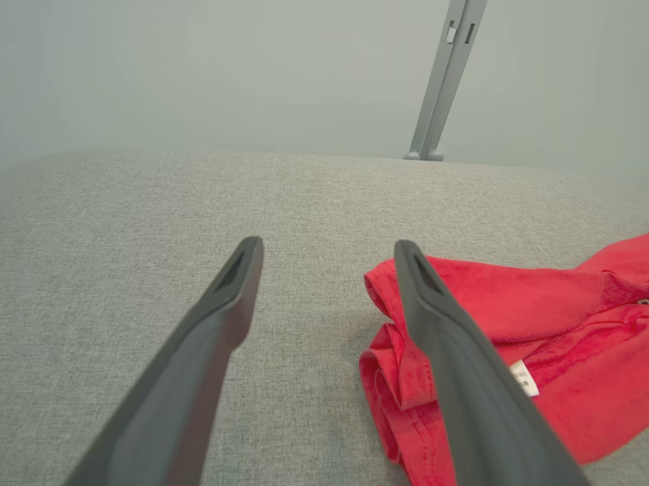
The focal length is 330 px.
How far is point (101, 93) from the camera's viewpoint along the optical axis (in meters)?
0.493

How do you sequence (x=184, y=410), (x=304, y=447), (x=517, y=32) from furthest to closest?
(x=517, y=32)
(x=304, y=447)
(x=184, y=410)

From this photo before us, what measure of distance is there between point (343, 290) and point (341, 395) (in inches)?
2.80

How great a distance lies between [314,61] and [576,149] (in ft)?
2.199

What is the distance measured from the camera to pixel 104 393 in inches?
6.46

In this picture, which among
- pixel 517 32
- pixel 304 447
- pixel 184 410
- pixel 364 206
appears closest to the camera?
pixel 184 410

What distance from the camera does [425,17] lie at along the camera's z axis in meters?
0.537

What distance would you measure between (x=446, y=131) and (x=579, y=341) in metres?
0.598

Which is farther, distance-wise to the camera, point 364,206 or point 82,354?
point 364,206

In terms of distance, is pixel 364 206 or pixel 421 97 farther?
pixel 421 97

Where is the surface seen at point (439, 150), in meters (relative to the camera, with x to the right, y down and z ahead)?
(0.257, -0.209, 0.738)

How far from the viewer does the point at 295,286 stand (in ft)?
0.748

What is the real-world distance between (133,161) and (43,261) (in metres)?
0.147

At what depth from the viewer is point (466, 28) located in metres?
0.572

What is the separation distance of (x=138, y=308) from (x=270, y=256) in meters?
0.093

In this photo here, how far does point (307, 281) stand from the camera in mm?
232

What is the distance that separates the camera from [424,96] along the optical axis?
0.629 m

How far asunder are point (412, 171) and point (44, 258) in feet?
1.142

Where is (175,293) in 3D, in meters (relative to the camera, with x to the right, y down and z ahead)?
(-0.097, 0.033, 0.213)

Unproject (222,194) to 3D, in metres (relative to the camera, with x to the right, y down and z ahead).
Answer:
(-0.093, -0.045, 0.302)

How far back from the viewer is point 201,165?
13.32 inches

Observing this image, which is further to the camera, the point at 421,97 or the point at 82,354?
the point at 421,97

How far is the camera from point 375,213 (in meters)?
0.305
